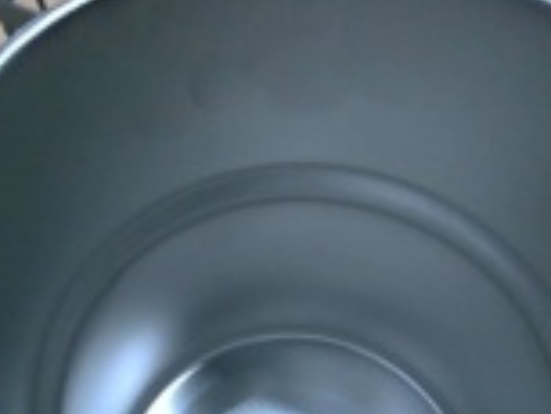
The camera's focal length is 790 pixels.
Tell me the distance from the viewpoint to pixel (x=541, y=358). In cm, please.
10.0 cm
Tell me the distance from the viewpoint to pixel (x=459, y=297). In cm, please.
11.3 cm
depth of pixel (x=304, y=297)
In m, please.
0.126 m
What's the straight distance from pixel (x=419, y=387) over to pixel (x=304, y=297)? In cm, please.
2.3 cm
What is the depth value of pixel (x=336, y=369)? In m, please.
0.127 m
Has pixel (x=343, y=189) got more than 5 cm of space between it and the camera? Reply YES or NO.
YES
